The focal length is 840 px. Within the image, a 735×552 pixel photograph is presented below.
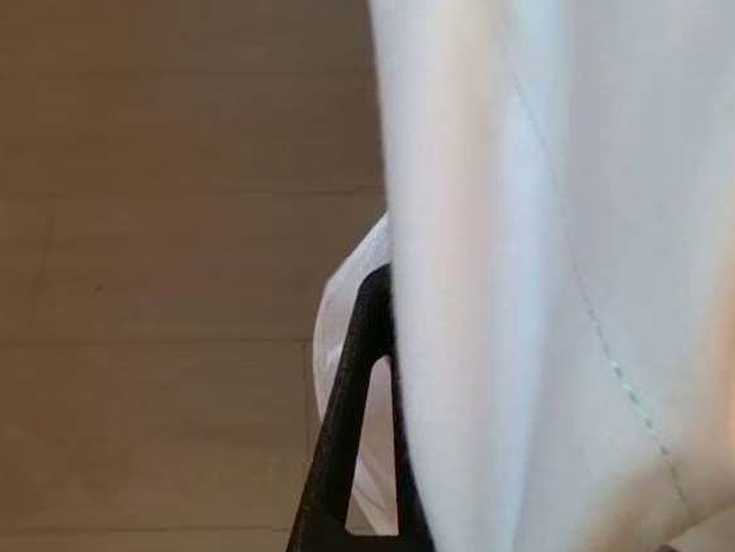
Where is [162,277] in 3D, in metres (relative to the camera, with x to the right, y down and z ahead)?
(-0.235, 0.003, 0.949)

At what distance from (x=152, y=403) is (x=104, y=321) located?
0.391ft

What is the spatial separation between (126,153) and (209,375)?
34.2 cm

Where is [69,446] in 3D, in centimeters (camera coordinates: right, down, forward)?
(-30.3, 17.3, 83.2)

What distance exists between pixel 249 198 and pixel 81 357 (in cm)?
27.7

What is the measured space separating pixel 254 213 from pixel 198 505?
14.24 inches

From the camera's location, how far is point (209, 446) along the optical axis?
837 mm

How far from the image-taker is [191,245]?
0.975 m

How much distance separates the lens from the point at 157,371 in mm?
883

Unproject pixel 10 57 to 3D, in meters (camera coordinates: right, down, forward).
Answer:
(-0.491, -0.300, 1.148)

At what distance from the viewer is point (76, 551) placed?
77.4 cm

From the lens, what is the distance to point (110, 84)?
112.2cm

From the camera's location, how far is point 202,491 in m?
0.809

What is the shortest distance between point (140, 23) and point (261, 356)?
573 mm

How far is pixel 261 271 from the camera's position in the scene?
3.144 feet

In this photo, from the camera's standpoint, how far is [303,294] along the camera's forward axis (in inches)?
37.25

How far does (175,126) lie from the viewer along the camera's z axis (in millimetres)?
1083
